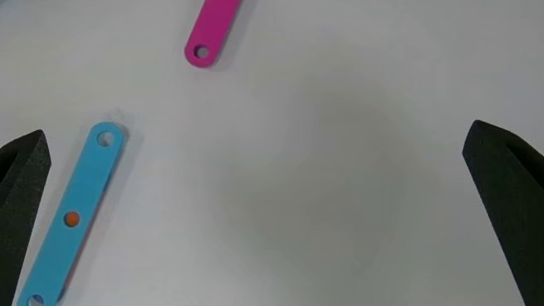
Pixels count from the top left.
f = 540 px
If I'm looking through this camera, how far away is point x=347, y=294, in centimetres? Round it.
31 cm
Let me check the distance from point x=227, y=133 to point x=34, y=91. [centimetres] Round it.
12 cm
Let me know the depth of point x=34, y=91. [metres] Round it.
0.32 m
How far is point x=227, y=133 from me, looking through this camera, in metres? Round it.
0.33 m
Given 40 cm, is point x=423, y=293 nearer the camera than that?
yes
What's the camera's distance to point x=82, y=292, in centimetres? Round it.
30 cm
